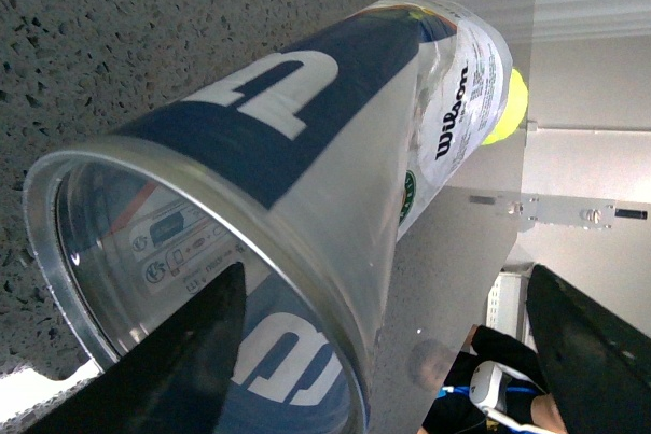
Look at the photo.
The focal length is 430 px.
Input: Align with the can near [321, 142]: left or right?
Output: Left
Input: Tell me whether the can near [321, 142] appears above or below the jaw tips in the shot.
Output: Above
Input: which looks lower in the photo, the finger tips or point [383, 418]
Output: Point [383, 418]
